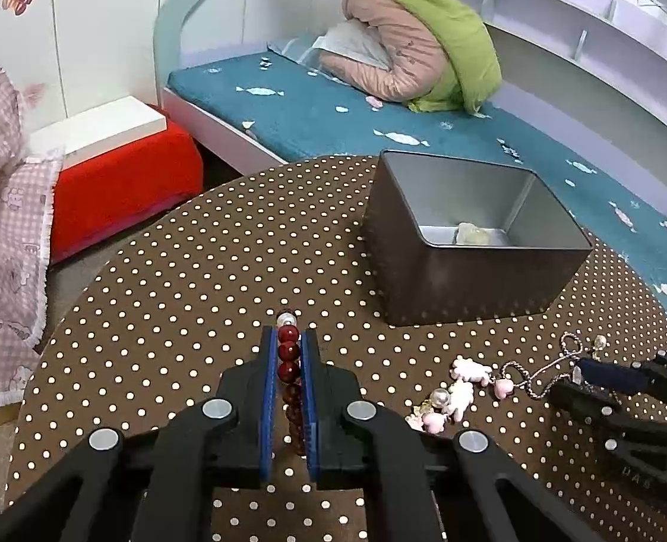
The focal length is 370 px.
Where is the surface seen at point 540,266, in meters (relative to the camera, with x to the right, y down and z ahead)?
(0.132, -0.001, 0.205)

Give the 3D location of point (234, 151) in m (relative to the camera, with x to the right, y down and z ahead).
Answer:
(-0.293, -0.358, 1.021)

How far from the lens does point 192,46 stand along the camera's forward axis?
1.157 metres

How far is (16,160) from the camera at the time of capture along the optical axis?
2.231 ft

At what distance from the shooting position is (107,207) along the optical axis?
3.171 feet

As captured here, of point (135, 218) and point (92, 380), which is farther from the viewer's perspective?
point (135, 218)

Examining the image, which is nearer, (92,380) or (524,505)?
(524,505)

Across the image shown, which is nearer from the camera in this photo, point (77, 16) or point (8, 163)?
point (8, 163)

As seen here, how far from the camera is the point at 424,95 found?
119.7 cm

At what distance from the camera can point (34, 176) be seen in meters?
0.725

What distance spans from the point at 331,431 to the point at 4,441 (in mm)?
997

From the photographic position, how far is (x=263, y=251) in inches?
9.74

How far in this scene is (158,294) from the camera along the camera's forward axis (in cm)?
20.7

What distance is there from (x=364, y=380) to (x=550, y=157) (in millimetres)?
1407

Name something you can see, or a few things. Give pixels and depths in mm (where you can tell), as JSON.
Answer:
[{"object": "dark metal box", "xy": [472, 245]}, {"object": "red bead bracelet", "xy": [289, 370]}, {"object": "blue bed", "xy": [347, 114], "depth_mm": 1085}, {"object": "red stool", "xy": [122, 186], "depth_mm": 969}, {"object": "dotted brown table", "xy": [181, 293], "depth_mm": 211}]

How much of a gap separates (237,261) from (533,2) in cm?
167.6

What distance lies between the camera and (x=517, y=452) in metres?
0.174

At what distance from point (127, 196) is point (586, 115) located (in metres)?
1.845
